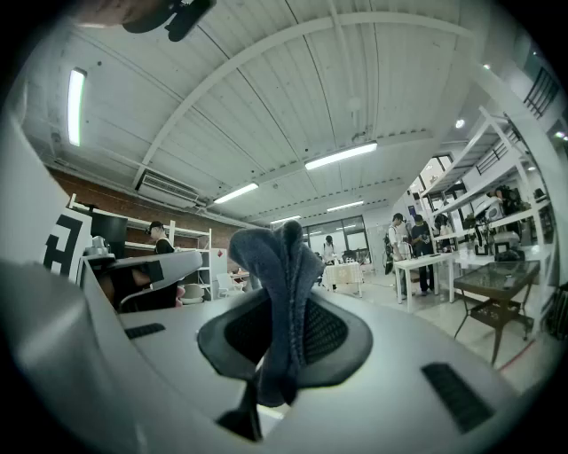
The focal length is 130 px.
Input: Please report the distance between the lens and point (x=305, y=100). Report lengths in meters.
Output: 1.320 m
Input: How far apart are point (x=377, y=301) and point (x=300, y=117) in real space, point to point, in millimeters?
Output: 3516 mm
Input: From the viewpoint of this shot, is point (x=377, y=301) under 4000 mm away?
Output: Yes
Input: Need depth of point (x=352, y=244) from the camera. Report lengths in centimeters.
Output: 522.3 cm
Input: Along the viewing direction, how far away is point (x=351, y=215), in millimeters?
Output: 5339 mm
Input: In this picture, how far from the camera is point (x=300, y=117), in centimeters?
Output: 156.7 cm
